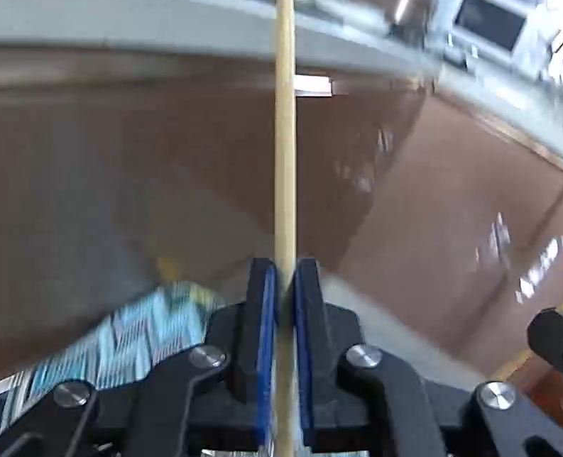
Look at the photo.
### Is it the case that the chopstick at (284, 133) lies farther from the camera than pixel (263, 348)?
Yes.

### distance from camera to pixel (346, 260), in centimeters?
132.8 cm.

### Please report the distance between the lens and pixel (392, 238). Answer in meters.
1.228 m.

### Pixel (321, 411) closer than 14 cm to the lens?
Yes.

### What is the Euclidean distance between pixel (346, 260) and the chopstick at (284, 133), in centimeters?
122.4 cm.

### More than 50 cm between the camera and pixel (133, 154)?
No.

